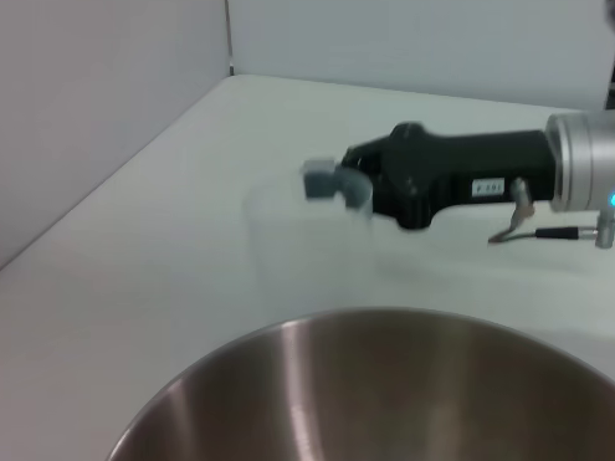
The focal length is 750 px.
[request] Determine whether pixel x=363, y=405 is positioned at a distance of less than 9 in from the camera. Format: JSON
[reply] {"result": false}
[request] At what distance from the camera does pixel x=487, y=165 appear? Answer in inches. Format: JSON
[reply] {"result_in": 16}
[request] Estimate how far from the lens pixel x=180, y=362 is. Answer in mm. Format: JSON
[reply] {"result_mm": 458}
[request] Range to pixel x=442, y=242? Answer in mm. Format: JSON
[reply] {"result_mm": 560}
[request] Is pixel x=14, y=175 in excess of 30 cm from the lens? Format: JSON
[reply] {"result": true}
